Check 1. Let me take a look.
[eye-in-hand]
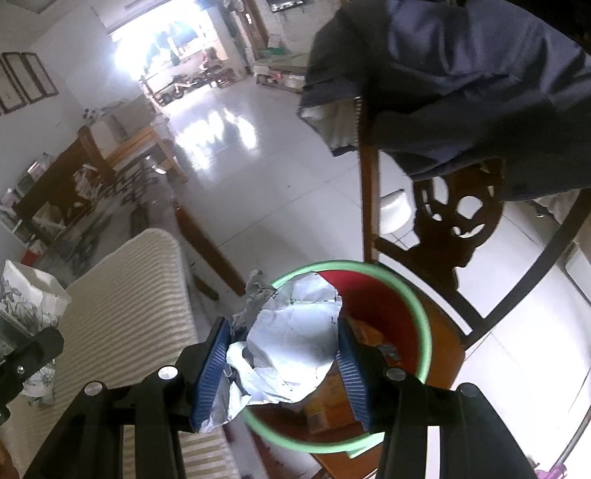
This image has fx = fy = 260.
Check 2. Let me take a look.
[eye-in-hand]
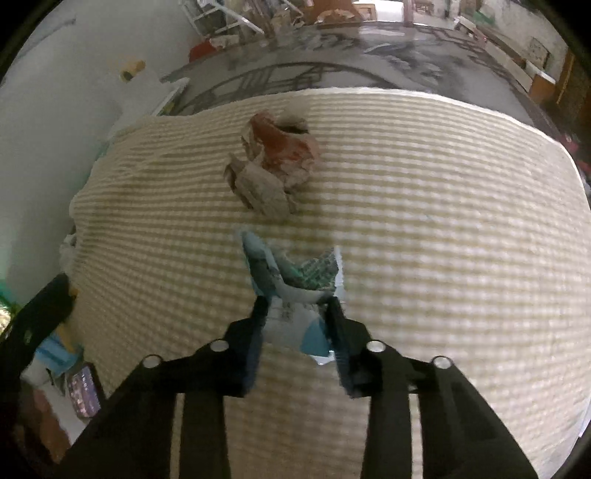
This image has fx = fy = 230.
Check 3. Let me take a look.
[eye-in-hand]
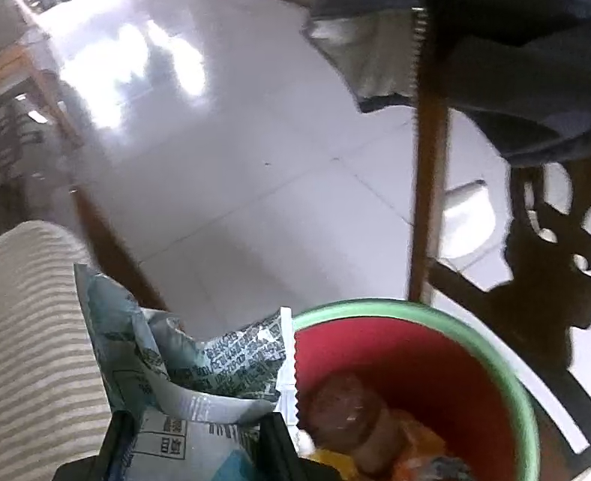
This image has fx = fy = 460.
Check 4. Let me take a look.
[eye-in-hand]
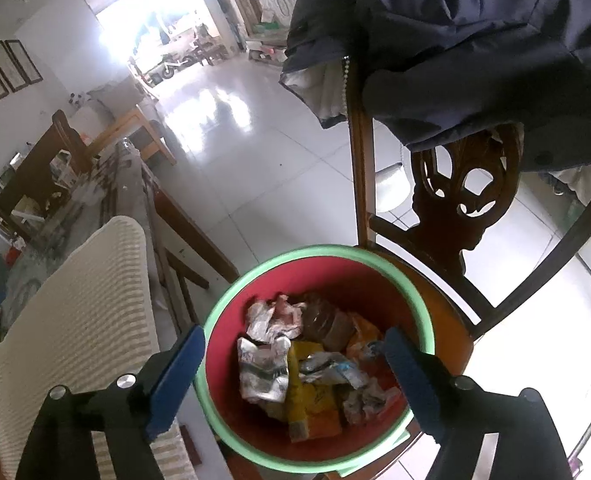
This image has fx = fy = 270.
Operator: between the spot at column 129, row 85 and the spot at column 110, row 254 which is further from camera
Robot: spot at column 129, row 85
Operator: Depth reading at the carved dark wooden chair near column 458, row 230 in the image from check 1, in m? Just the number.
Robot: 0.37
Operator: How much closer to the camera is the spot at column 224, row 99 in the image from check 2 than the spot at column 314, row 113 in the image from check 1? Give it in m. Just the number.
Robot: 0.23
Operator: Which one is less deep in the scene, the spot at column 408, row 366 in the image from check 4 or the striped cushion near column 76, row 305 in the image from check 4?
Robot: spot at column 408, row 366 in the image from check 4
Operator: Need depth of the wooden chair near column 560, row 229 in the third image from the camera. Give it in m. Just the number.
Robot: 0.39
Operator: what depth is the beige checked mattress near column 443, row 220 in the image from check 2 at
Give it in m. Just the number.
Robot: 0.14
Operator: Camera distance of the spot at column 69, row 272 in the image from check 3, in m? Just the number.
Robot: 0.33
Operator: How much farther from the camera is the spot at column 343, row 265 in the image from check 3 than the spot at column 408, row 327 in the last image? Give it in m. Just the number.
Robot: 0.99
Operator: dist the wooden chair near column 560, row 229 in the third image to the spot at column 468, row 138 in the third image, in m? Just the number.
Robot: 1.25
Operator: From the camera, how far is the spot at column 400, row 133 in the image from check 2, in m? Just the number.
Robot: 0.17
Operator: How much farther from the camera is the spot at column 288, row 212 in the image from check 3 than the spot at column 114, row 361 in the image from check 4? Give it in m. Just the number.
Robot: 1.21
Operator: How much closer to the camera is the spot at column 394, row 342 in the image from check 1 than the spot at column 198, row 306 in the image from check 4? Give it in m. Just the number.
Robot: 0.76
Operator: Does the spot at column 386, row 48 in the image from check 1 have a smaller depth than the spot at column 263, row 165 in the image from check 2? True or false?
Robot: False
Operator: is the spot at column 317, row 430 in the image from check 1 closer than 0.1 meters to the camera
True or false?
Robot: False
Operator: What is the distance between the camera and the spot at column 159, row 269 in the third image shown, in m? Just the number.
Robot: 1.35
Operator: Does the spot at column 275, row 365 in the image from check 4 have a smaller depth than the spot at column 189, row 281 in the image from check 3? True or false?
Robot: True
